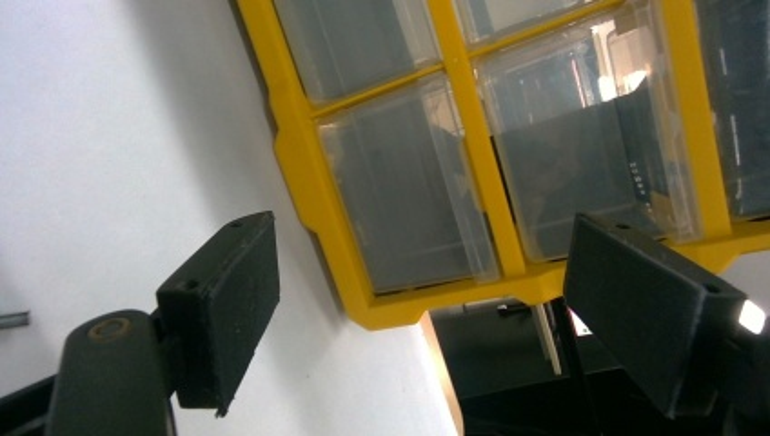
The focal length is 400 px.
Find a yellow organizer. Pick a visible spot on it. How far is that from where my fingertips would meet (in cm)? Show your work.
Where the fingertips would meet: at (415, 240), depth ~ 11.2 cm
Yellow organizer: at (436, 97), depth ~ 20.8 cm
Ahead = object depth - fingertip depth = 20.8 - 11.2 = 9.6 cm
Right of the fingertips ~ 1.9 cm
Down from the fingertips ~ -7.0 cm
Total distance = sqrt(ahead**2 + right**2 + down**2) = sqrt(9.6**2 + 1.9**2 + (-7.0)**2) = 12.0 cm
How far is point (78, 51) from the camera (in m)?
0.138
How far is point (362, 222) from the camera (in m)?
0.239
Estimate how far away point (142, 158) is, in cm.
15.1
